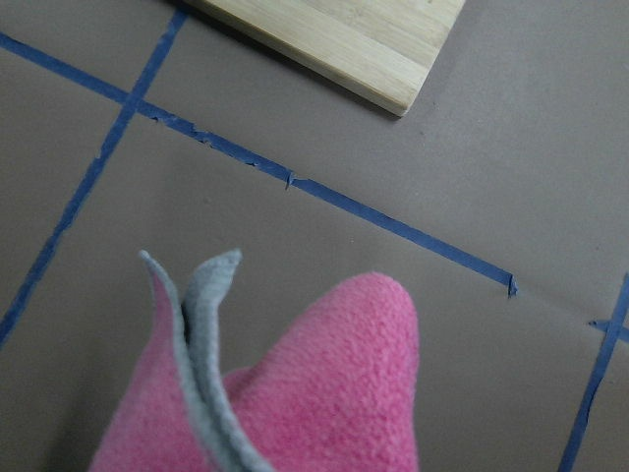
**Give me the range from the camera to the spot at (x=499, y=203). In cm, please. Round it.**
Roughly 35 cm.

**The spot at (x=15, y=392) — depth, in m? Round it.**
Roughly 0.30 m.

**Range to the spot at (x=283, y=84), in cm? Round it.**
Roughly 34 cm.

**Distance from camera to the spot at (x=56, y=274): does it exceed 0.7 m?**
No.

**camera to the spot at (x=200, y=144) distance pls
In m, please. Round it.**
Roughly 0.33 m.

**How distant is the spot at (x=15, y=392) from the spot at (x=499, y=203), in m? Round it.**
Roughly 0.37 m.

